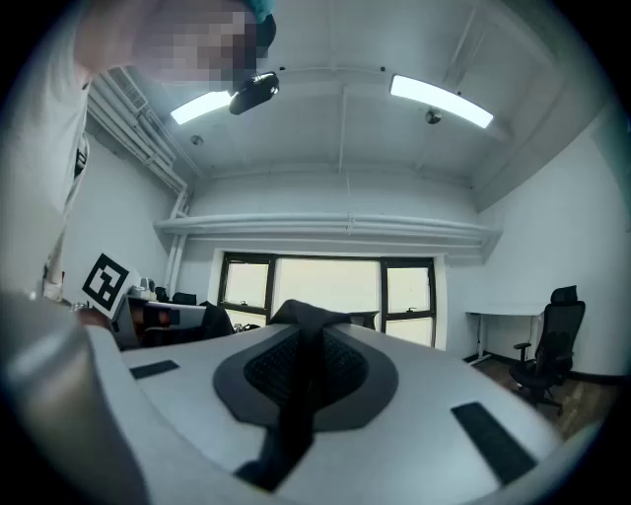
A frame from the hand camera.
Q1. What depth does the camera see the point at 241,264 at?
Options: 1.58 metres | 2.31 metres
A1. 2.31 metres

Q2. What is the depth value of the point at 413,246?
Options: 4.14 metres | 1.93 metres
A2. 1.93 metres

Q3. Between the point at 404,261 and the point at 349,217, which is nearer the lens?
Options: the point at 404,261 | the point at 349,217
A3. the point at 349,217

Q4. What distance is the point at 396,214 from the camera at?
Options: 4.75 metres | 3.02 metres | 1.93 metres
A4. 1.93 metres

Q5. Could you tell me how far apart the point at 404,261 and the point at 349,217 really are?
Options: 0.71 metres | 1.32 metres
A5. 1.32 metres

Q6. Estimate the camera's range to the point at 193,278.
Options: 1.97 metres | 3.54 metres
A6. 1.97 metres

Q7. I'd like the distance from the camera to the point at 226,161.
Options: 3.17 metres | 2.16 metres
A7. 2.16 metres

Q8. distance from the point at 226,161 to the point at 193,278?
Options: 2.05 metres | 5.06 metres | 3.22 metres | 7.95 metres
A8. 2.05 metres

